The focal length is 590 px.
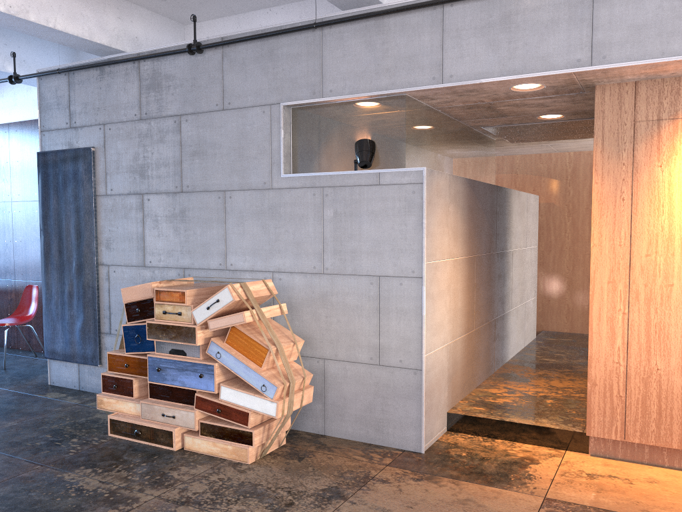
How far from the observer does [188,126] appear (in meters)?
5.32

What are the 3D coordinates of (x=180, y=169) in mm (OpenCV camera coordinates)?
(-1694, -912, 5390)

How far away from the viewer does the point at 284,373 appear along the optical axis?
4.36 meters

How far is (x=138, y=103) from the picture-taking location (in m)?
5.58

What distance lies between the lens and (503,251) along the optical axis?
651cm

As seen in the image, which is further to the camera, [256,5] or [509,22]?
[256,5]

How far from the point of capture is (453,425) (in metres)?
4.92

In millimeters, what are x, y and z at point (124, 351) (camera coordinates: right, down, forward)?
(-2048, 702, 5009)

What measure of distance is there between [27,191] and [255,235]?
4.76m

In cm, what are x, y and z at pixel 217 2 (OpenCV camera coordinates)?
(-150, -268, 594)

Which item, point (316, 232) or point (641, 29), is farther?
point (316, 232)

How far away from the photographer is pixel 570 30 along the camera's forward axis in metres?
3.81

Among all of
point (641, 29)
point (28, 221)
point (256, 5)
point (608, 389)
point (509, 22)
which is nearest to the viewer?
point (641, 29)

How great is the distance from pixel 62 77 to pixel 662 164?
566 centimetres

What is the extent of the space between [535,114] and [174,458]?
13.6 ft

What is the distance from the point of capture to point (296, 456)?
441 cm

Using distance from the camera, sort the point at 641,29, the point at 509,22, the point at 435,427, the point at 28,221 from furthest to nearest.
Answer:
the point at 28,221
the point at 435,427
the point at 509,22
the point at 641,29

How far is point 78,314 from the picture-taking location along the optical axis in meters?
6.09

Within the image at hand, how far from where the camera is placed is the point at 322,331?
15.8 feet

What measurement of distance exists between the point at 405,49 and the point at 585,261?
5.28m

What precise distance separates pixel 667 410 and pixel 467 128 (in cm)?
314

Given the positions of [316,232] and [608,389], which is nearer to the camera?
[608,389]

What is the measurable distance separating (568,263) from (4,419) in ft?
23.5
